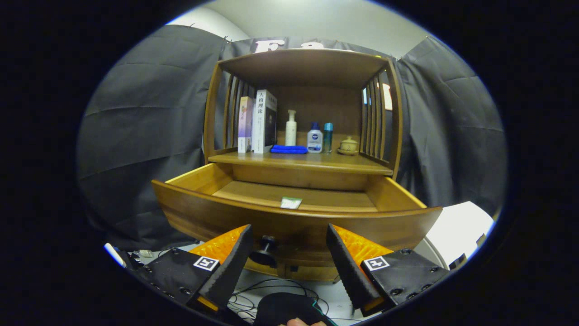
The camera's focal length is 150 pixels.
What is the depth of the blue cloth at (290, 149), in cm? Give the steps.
Real span ~ 13.3 cm
Edge pixels: (271, 148), (307, 150)
Span in the image = sqrt((307 - 271)**2 + (150 - 148)**2) = 36 px
Depth = focal length * real span / span in the image = 150 * 13.3 / 36 = 55.4 cm
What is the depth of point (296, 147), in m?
0.54
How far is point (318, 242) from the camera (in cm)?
17.1
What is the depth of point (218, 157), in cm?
41.5
